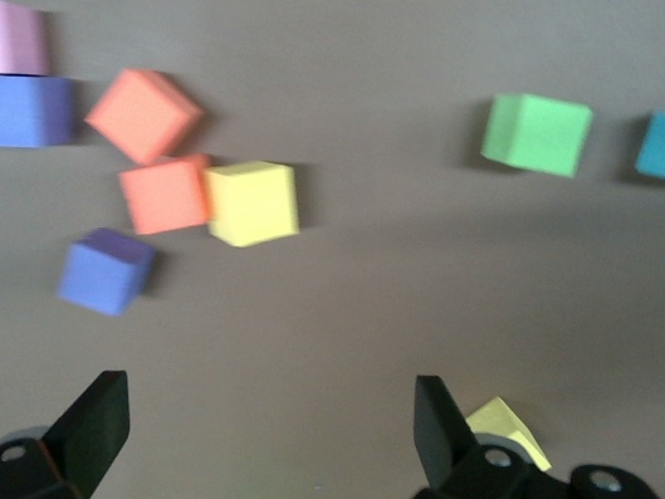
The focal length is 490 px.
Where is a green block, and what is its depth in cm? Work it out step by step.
Position in the image: (534, 133)
Edges: (487, 124), (584, 142)
Span in the image = √((584 − 487)² + (142 − 124)²) = 99 px
True span ≈ 8.7 cm
Depth = focal length × true span / span in the image = 490 × 8.7 / 99 = 43.1 cm
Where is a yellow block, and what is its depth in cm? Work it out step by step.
Position in the image: (253, 194)
Edges: (211, 207), (295, 199)
Span in the image = √((295 − 211)² + (207 − 199)²) = 84 px
True span ≈ 7.9 cm
Depth = focal length × true span / span in the image = 490 × 7.9 / 84 = 46.1 cm
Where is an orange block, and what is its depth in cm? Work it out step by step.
Position in the image: (166, 194)
Edges: (129, 206), (204, 187)
Span in the image = √((204 − 129)² + (206 − 187)²) = 77 px
True span ≈ 7.2 cm
Depth = focal length × true span / span in the image = 490 × 7.2 / 77 = 45.8 cm
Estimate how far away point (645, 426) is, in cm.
56.0
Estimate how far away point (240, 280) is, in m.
0.53
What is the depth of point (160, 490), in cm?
59.3
